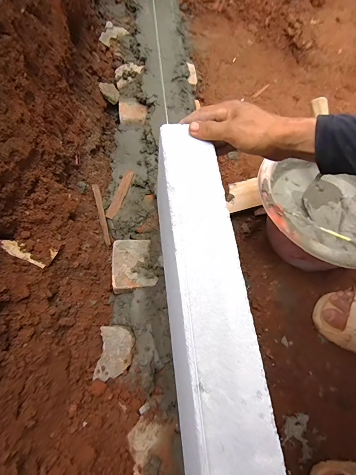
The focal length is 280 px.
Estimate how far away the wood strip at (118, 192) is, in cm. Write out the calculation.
Opposite edges: (131, 171), (108, 219)
Physical span ≈ 11.8 cm
Apparent span = √((131 − 108)² + (219 − 171)²) = 53 px
Distance = focal length × physical span ÷ apparent span = 280 × 11.8 ÷ 53 = 62.3 cm
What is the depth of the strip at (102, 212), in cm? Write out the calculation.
Opposite edges: (94, 184), (109, 246)
Physical span ≈ 13.6 cm
Apparent span = √((109 − 94)² + (246 − 184)²) = 64 px
Distance = focal length × physical span ÷ apparent span = 280 × 13.6 ÷ 64 = 59.5 cm
